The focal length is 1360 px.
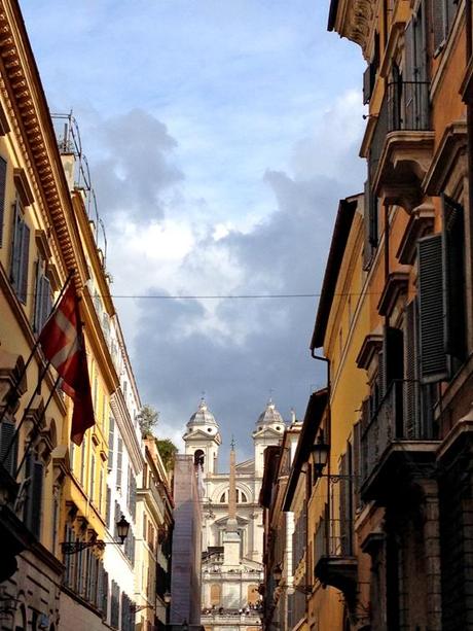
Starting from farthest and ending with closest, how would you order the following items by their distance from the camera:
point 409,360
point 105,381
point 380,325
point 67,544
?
point 105,381
point 67,544
point 380,325
point 409,360

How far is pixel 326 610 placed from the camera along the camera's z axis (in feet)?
128

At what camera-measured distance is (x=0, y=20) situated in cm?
2338

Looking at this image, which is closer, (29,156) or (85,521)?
(29,156)

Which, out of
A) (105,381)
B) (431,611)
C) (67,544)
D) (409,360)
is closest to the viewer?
(431,611)

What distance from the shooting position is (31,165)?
29.0 meters

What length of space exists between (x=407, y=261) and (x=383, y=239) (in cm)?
482

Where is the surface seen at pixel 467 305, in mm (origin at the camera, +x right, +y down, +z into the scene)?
(2542, -113, 14992)

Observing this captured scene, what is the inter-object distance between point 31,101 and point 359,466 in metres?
9.53

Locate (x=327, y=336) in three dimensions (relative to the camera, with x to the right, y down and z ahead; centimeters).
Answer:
(267, 60, 3991)

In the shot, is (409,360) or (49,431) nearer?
(409,360)

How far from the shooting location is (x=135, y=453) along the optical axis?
61.2 m

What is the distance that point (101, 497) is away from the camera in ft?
155

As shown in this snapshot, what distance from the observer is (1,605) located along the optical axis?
27516mm

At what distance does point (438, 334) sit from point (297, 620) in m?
40.2

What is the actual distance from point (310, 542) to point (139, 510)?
20.3 metres

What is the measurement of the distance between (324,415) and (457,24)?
26837mm

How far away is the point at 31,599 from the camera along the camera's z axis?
31.0 meters

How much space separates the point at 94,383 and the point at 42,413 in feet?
48.8

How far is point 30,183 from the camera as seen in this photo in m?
29.2

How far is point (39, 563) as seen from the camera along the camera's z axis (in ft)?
105

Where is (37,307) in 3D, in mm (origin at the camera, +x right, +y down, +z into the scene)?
(-4526, -187, 30969)
